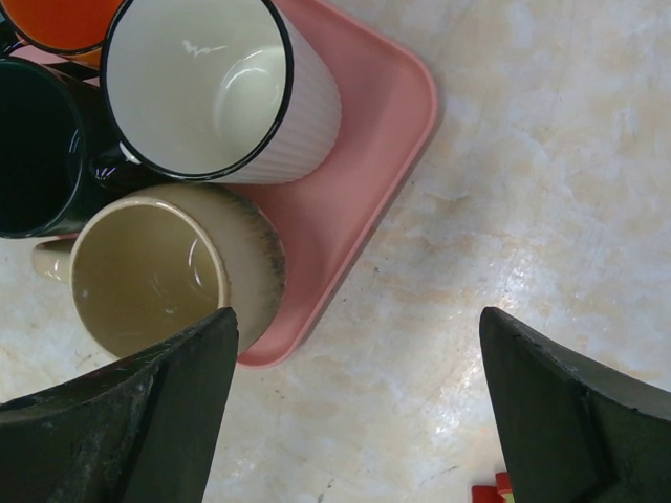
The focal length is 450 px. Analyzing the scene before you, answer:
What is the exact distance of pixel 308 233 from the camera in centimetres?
29.1

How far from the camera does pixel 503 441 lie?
0.12m

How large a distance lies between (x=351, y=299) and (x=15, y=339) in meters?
0.27

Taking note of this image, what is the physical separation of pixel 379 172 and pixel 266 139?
0.331 feet

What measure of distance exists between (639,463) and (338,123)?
0.788 feet

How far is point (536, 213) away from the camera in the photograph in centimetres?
25.8

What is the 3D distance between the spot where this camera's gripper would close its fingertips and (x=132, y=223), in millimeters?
141

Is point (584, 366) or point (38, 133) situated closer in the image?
point (584, 366)

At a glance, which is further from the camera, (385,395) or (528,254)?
(385,395)

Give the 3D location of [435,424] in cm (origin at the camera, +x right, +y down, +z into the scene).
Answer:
(6.5, 11.2, 28.6)

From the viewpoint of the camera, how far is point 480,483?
0.28 metres

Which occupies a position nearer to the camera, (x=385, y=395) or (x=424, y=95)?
(x=424, y=95)

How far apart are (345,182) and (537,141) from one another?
0.380 feet

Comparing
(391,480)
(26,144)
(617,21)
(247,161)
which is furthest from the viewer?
(391,480)

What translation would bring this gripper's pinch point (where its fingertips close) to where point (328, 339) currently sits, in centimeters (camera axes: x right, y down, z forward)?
(-1.2, 3.6, 14.9)

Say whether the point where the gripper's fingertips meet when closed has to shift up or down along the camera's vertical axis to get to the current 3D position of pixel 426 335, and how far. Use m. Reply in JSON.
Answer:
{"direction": "down", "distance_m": 0.032}

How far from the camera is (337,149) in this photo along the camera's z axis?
11.10 inches

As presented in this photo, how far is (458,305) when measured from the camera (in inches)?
10.80

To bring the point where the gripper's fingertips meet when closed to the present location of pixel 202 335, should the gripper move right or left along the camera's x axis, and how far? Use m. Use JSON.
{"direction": "left", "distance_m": 0.041}

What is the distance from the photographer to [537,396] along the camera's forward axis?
97mm

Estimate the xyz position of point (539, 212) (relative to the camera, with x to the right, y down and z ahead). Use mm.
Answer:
(120, -23, 257)

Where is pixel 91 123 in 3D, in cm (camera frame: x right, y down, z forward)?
(-11.7, -6.2, 22.7)

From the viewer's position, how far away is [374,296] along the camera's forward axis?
0.941ft

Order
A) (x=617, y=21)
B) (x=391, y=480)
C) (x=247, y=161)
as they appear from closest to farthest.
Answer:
1. (x=247, y=161)
2. (x=617, y=21)
3. (x=391, y=480)

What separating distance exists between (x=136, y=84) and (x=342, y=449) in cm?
24.7

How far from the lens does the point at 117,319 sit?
0.24m

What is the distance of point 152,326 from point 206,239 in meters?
0.08
